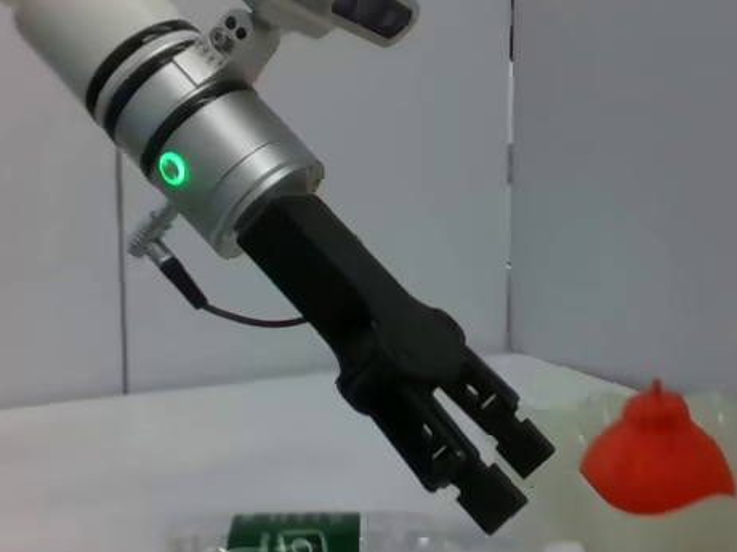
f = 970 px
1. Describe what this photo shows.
A silver robot arm with a black two-fingered gripper reaches down over a white surface, with pale grey panels behind it. A bright red object with a small knob on top sits in a pale container at the right. Part of a clear object with a dark green section can be seen at the bottom edge.
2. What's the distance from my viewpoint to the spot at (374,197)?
0.977m
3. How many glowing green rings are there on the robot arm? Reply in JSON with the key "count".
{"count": 1}
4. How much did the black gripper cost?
The photo can't tell you that.
